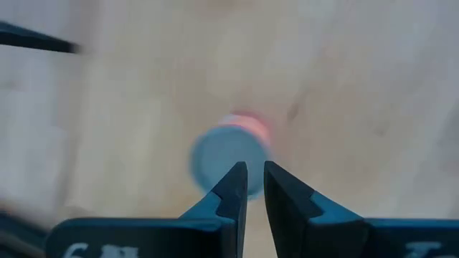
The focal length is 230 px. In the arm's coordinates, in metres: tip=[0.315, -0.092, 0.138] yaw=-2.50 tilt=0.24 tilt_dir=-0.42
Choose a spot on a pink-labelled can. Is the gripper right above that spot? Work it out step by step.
Pink-labelled can: pixel (234, 142)
Where the gripper would land: (255, 144)
Error right in the picture ≈ -0.016 m
Error up in the picture ≈ 0.002 m
Picture right, in the arm's axes = (cos(yaw), sin(yaw)) = (cos(-2.50), sin(-2.50)) = (-0.801, -0.598)
Picture up, in the arm's axes = (-sin(yaw), cos(yaw)) = (0.598, -0.801)
Move = error right × picture right + error up × picture up = -0.016 × (-0.801, -0.598) + 0.002 × (0.598, -0.801) = (0.014, 0.008) m
Goal = tip + move = (0.315, -0.092) + (0.014, 0.008) = (0.329, -0.084) m
Distance to move = √(0.014² + 0.008²) = 0.016 m
Lined up (within 0.02 m)? 0.016 < 0.02, so yes
